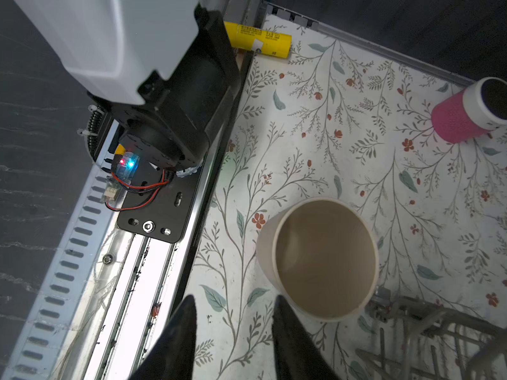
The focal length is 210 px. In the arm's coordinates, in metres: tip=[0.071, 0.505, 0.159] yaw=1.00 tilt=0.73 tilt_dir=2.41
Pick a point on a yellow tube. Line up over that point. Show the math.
Yellow tube: pixel (249, 38)
Going straight down, the gripper lands at: (214, 268)
Offset right in the image ≈ 0.041 m
Offset up in the image ≈ 0.270 m
Image right, in the arm's axes = (cos(yaw), sin(yaw)) = (cos(1.00), sin(1.00)) = (0.540, 0.841)
Image up, in the arm's axes = (-sin(yaw), cos(yaw)) = (-0.841, 0.540)
Move = offset right * image right + offset up * image up = 0.041 * (0.540, 0.841) + 0.270 * (-0.841, 0.540) = (-0.205, 0.180) m
New position = tip + move = (0.071, 0.505) + (-0.205, 0.180) = (-0.134, 0.685) m
Distance to move = sqrt((-0.205)^2 + 0.180^2) = 0.273 m
Lined up before the move (within 0.02 m)? 0.273 >= 0.02, so no
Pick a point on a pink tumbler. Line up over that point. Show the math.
Pink tumbler: pixel (484, 107)
Going straight down, the gripper lands at: (214, 268)
Offset right in the image ≈ 0.318 m
Offset up in the image ≈ 0.171 m
Image right, in the arm's axes = (cos(yaw), sin(yaw)) = (cos(1.00), sin(1.00)) = (0.540, 0.841)
Image up, in the arm's axes = (-sin(yaw), cos(yaw)) = (-0.841, 0.540)
Move = offset right * image right + offset up * image up = 0.318 * (0.540, 0.841) + 0.171 * (-0.841, 0.540) = (0.028, 0.360) m
New position = tip + move = (0.071, 0.505) + (0.028, 0.360) = (0.099, 0.865) m
Distance to move = sqrt(0.028^2 + 0.360^2) = 0.361 m
Lined up before the move (within 0.02 m)? 0.361 >= 0.02, so no
